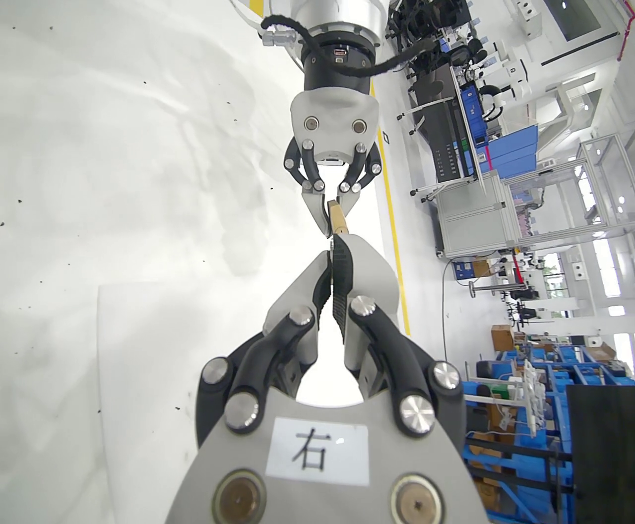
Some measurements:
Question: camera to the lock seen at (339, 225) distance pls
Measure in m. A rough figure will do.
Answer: About 0.18 m.

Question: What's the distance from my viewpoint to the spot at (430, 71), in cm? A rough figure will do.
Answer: About 388 cm.

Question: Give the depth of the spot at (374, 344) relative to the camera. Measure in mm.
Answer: About 78 mm.

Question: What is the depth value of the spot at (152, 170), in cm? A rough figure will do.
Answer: About 22 cm.

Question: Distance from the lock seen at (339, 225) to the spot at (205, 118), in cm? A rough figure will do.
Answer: About 22 cm.

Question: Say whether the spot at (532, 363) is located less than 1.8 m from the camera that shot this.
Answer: No.

